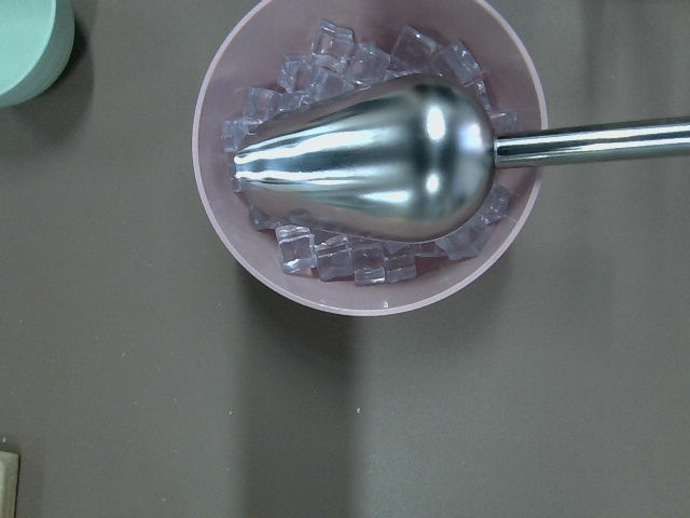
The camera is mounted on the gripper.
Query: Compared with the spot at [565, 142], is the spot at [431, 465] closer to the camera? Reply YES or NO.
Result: NO.
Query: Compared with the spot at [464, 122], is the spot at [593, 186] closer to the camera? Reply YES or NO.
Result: NO.
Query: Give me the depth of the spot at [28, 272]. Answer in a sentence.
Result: In camera coordinates, the spot at [28, 272] has a depth of 40.4 cm.
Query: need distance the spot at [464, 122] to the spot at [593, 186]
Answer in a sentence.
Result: From the spot at [464, 122] to the spot at [593, 186] it is 15.6 cm.
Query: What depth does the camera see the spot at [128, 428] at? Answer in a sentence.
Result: In this image, the depth of the spot at [128, 428] is roughly 39.1 cm.
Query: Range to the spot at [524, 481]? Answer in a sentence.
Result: The distance between the lens and the spot at [524, 481] is 35.8 cm.
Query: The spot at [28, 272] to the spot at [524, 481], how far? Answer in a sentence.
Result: The Euclidean distance from the spot at [28, 272] to the spot at [524, 481] measures 41.6 cm.
